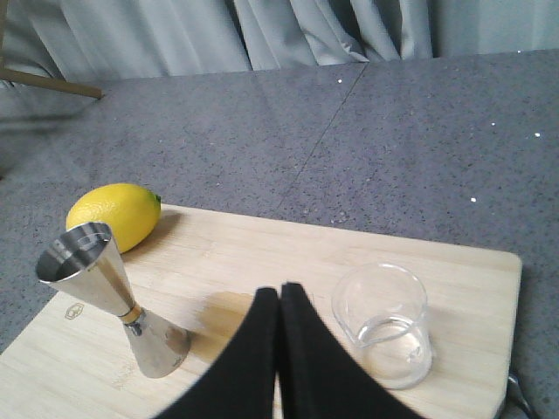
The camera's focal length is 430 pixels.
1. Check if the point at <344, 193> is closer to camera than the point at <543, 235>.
no
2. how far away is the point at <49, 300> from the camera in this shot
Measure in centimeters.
43.3 cm
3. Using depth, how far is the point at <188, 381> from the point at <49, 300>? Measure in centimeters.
21.8 cm
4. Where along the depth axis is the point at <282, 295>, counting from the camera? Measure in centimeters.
10.5 cm
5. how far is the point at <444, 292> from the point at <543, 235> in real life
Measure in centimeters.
9.8 cm
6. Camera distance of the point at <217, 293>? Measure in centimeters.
34.8 cm
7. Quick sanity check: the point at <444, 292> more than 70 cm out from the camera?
no
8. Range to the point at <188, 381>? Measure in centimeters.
29.7 cm
